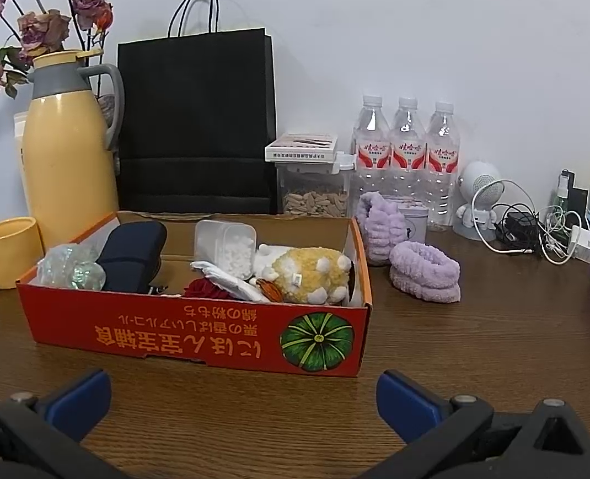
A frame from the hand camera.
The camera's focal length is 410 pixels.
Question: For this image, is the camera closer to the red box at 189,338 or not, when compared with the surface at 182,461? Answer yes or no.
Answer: no

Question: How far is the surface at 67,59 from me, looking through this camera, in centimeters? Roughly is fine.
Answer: 47 centimeters

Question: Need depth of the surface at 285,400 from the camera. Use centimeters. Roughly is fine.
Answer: 31 centimeters

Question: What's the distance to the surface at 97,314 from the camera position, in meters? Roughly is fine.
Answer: 0.33 meters

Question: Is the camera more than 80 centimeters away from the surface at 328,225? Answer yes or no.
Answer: no

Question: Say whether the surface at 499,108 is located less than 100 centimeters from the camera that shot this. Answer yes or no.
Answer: yes

